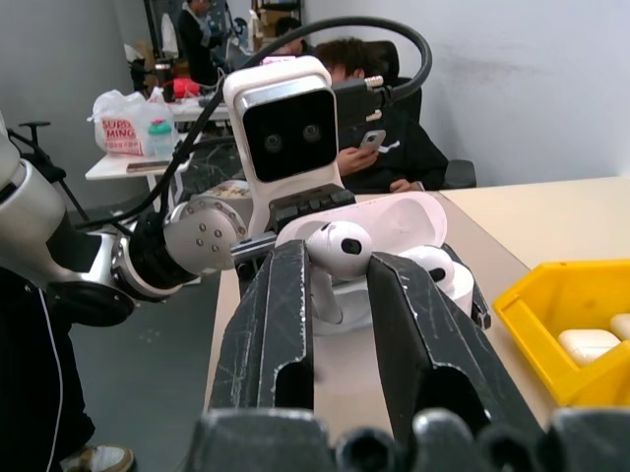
Depth reading at the earbud at pixel (341, 247)?
A) 9.7 centimetres B) 5.6 centimetres
A)
Depth reading at the spot at pixel (290, 191)?
A) 10.5 centimetres B) 18.0 centimetres C) 30.7 centimetres
B)
Depth reading at the spot at pixel (387, 363)?
A) 3.9 centimetres B) 7.7 centimetres
B)
Depth reading at the spot at pixel (260, 216)?
A) 156.8 centimetres B) 37.6 centimetres C) 76.8 centimetres D) 18.4 centimetres
D)
Depth reading at the spot at pixel (292, 77)?
A) 41.9 centimetres B) 15.8 centimetres C) 9.7 centimetres D) 25.7 centimetres
B)
Depth reading at the spot at pixel (128, 260)?
A) 29.2 centimetres B) 15.2 centimetres
A)
what is distance of the spot at pixel (615, 342) to the camera
A) 68.0 centimetres B) 7.5 centimetres C) 32.5 centimetres D) 15.6 centimetres
C)
